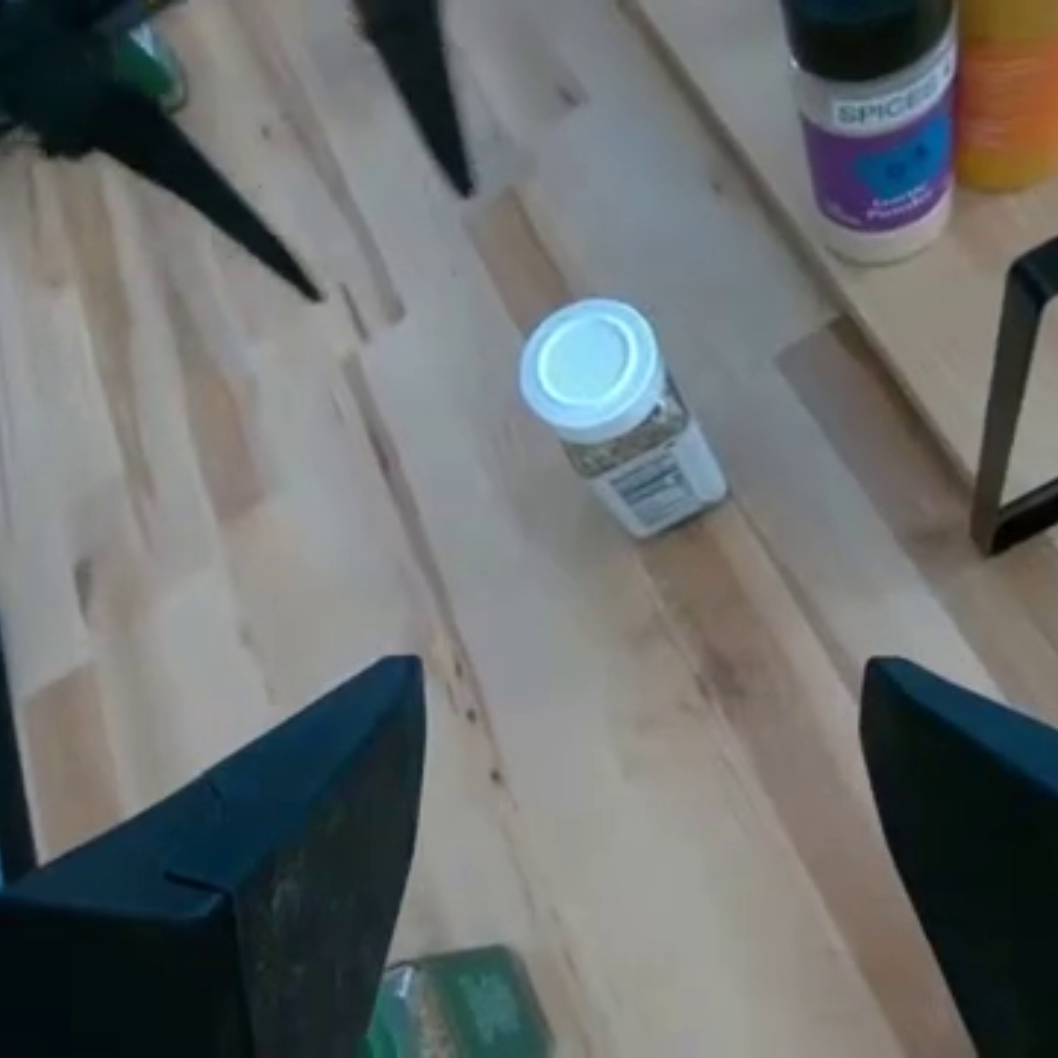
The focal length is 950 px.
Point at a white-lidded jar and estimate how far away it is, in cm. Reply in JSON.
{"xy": [603, 398], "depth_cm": 28.6}
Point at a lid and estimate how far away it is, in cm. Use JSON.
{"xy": [856, 54], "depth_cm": 25.2}
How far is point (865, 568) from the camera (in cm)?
35.3
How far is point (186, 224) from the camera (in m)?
0.55
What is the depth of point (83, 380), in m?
0.54
